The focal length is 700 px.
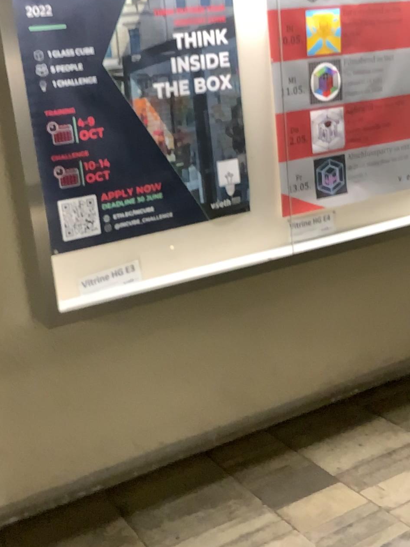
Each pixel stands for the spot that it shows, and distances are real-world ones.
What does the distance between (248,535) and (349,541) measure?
0.33 meters

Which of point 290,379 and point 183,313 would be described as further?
point 290,379

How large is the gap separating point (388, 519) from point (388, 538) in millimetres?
100

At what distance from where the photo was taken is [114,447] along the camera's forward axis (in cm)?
275

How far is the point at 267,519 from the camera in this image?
8.09 ft

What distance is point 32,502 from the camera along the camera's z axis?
8.55 feet

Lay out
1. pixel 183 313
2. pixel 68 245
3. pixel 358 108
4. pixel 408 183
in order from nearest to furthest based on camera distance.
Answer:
pixel 68 245
pixel 183 313
pixel 358 108
pixel 408 183

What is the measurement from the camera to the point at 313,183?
293 cm

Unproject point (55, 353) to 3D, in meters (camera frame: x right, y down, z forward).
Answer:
(-0.54, 0.29, 2.54)

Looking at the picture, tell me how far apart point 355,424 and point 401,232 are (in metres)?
0.91

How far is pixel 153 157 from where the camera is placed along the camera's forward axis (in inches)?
100

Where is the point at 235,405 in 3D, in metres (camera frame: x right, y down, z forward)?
(0.13, 0.55, 3.01)

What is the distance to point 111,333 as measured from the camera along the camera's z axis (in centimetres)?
264

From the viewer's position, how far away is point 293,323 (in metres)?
3.09

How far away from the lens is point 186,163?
2615 mm

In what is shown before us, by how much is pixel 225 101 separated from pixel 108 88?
481 millimetres

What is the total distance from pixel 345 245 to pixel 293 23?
0.97m

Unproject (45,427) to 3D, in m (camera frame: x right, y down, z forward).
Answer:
(-0.59, 0.57, 2.58)

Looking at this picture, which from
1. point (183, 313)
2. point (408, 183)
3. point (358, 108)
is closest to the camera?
point (183, 313)

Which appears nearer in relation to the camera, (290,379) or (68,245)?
(68,245)

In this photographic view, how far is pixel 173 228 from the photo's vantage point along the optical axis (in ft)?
8.67

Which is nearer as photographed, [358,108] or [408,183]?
[358,108]

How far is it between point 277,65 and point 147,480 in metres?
1.69
